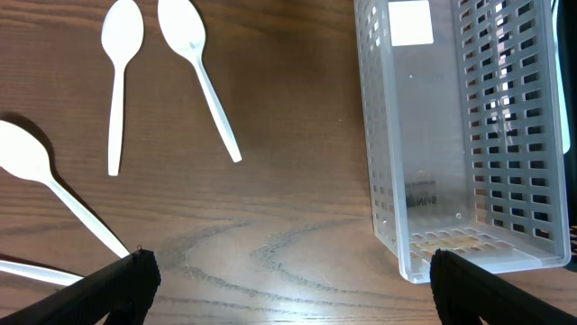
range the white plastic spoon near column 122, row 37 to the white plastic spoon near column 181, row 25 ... 0.057 m
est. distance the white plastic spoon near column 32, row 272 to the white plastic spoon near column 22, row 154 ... 0.109 m
